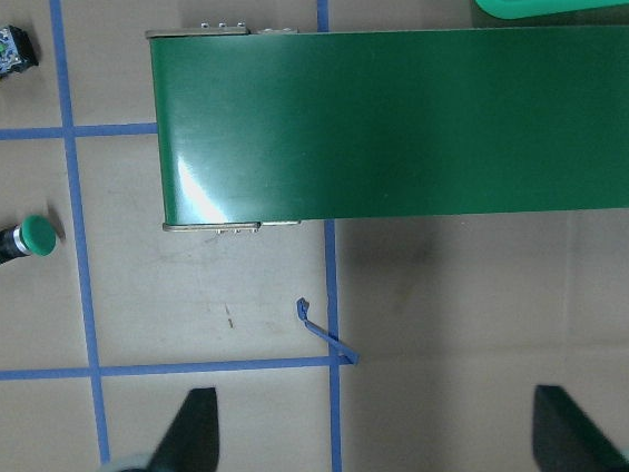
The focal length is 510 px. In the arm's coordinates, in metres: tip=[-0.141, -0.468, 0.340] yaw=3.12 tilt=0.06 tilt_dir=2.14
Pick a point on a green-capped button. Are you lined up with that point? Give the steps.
Green-capped button: pixel (37, 232)
Going straight down, the gripper lands at: (339, 211)
Error right in the image ≈ -0.272 m
Error up in the image ≈ -0.009 m
Image right, in the arm's axes = (cos(yaw), sin(yaw)) = (cos(3.12), sin(3.12)) = (-1.000, 0.022)
Image up, in the arm's axes = (-sin(yaw), cos(yaw)) = (-0.022, -1.000)
Move = error right × image right + error up × image up = -0.272 × (-1.000, 0.022) + (-0.009) × (-0.022, -1.000) = (0.272, 0.003) m
Goal = tip + move = (-0.141, -0.468) + (0.272, 0.003) = (0.131, -0.465) m
Length of the move = √(0.272² + 0.003²) = 0.272 m
Lined up (within 0.02 m)? 0.272 ≥ 0.02, so no
